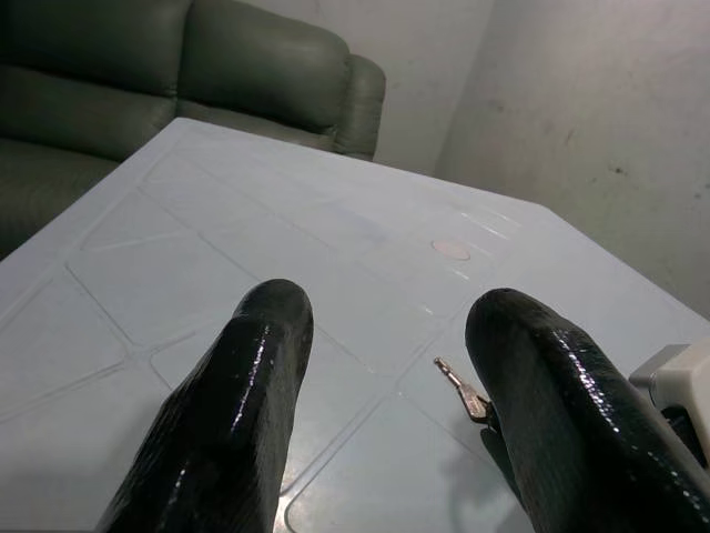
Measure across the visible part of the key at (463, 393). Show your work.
Actual size ≈ 5.0 cm
Endpoints: (436, 366), (488, 418)
Size in pixels = √((488 - 436)² + (418 - 366)²) = 74 px
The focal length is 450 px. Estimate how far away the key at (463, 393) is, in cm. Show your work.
Depth = focal length × actual size / size in pixels = 450 × 5.0 / 74 = 30.4 cm
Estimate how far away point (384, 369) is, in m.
0.295
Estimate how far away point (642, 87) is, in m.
1.049
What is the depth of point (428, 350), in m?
0.329
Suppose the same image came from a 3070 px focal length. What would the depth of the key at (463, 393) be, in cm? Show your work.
Depth = focal length × actual size / size in pixels = 3070 × 5.0 / 74 = 207.4 cm
